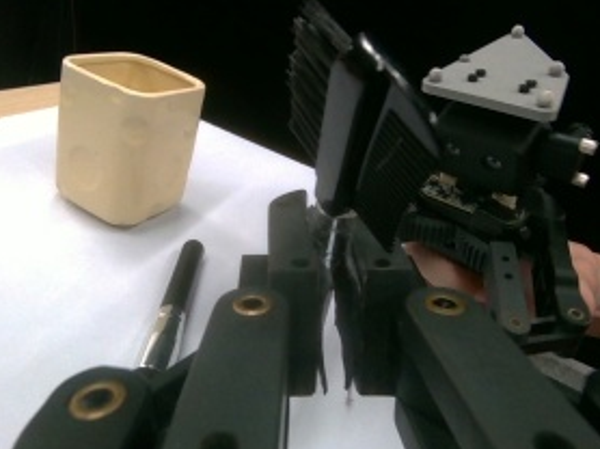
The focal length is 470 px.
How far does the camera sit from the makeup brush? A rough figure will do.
approximately 28 cm
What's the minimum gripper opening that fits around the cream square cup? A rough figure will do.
approximately 10 cm
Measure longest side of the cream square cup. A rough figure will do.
approximately 14 cm
